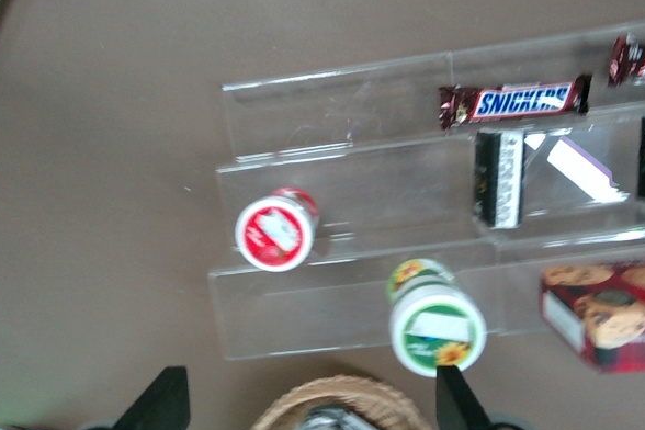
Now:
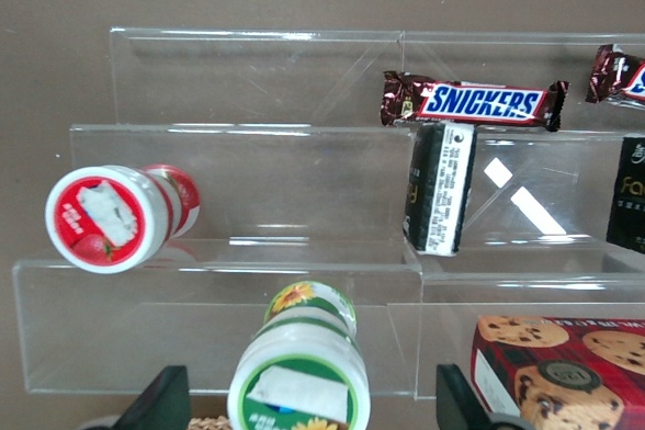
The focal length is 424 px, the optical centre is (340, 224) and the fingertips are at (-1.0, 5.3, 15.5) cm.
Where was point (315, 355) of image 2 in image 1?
[444, 302]
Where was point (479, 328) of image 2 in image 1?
[544, 278]
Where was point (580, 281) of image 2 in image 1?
[619, 233]
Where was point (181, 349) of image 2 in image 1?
[330, 318]
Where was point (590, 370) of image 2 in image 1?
[628, 293]
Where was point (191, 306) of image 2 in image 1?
[333, 288]
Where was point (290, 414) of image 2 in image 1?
[433, 341]
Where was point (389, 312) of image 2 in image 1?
[474, 274]
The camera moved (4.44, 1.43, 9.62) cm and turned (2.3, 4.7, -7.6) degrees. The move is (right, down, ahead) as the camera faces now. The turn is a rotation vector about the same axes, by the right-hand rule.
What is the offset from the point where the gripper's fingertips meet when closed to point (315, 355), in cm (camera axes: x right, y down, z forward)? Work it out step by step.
Same point in image 1: (444, 302)
Lens distortion: small
Corrected for the turn = (444, 302) rotated by (-2.3, -4.7, 7.6) degrees = (396, 329)
Parallax in x = 396 − 315 = 81 px
Pixels from centre = 396 − 340 = 56 px
Depth = (focal length × move right − pixels from centre × move ahead) / parallax = (424 × 4.44 − 56 × 9.62) / 81 = (1882.56 − 538.72) / 81 = 1343.84 / 81 = 16.6 cm
Right of the camera = (x − centre x) × depth / focal length = (315 − 340) × 16.6 / 424 = -1.0 cm
Down from the camera = (y − centre y) × depth / focal length = (355 − 224) × 16.6 / 424 = 5.1 cm
Offset = (right, down, depth) − fingertips = (-1.0, 5.1, 16.6) − (-1.0, 5.3, 15.5) = (0.0, -0.2, 1.1) cm
Between the fingers? maybe
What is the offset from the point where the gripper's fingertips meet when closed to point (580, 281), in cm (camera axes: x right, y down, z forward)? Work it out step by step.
Same point in image 1: (619, 233)
Lens distortion: small, but the point shifts too little to triangulate reliably
Depth by eye ≈ 25.3 cm
Right of the camera ≈ 14.5 cm
Down from the camera ≈ 3.4 cm
Offset = (right, down, depth) − fingertips = (14.5, 3.4, 25.3) − (-1.0, 5.3, 15.5) = (15.5, -1.9, 9.8) cm
Between the fingers? no
